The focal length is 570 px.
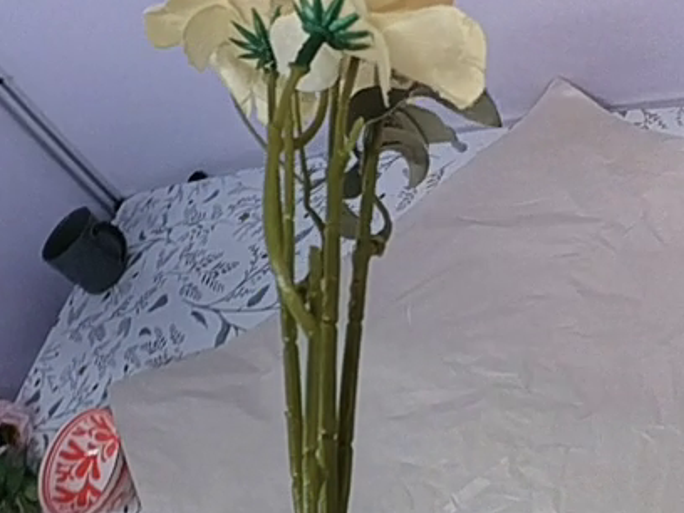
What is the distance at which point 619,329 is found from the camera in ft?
1.223

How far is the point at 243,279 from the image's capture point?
599 millimetres

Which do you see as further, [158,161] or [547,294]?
[158,161]

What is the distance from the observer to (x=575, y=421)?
34.7 centimetres

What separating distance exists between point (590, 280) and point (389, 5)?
35.6 cm

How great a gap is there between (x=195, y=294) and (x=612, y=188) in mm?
441

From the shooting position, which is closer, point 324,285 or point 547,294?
point 324,285

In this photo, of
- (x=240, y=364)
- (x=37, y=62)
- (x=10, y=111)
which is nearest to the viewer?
(x=240, y=364)

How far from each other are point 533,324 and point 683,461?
0.152 metres

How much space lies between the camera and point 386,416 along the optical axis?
418 mm

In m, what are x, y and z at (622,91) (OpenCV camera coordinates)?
(0.280, -0.165, 0.508)

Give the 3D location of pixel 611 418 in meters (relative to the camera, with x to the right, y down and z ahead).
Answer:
(0.177, 0.104, 0.337)

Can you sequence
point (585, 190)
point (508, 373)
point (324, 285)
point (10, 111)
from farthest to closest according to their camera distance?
point (10, 111) > point (585, 190) > point (508, 373) > point (324, 285)

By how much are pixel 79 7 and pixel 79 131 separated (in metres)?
0.242

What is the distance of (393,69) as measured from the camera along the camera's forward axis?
4.48 inches

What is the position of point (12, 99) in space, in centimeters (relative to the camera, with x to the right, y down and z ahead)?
(-49.3, -24.0, 74.2)

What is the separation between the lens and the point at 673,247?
1.273ft

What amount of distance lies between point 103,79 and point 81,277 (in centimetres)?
26.5

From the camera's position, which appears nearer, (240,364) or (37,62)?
(240,364)

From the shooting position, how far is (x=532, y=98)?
0.552 meters

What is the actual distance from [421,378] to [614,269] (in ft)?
0.558

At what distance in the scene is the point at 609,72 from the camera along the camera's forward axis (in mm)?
499

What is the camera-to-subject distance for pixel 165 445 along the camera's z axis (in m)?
0.452
